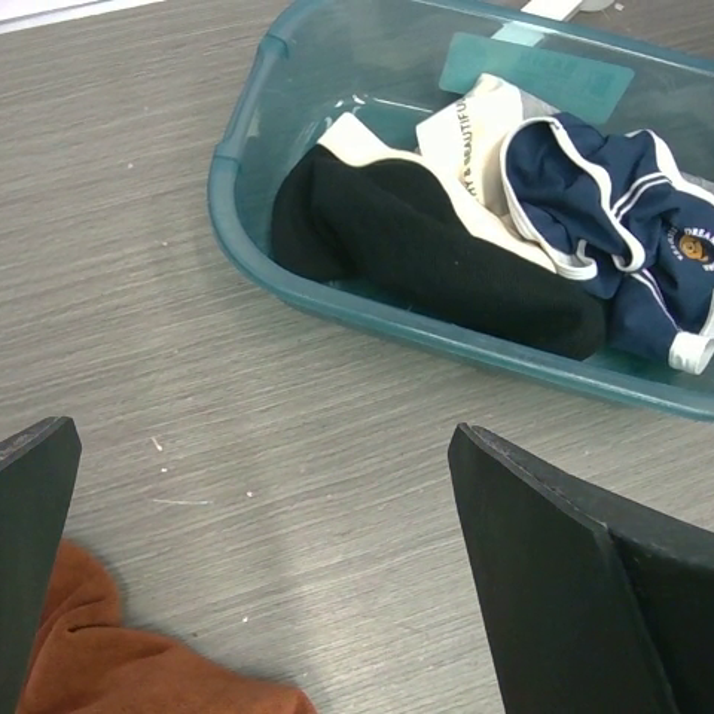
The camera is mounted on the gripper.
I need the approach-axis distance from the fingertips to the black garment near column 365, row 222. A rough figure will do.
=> 23 centimetres more.
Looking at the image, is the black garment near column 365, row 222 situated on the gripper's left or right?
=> Right for the black garment near column 365, row 222.
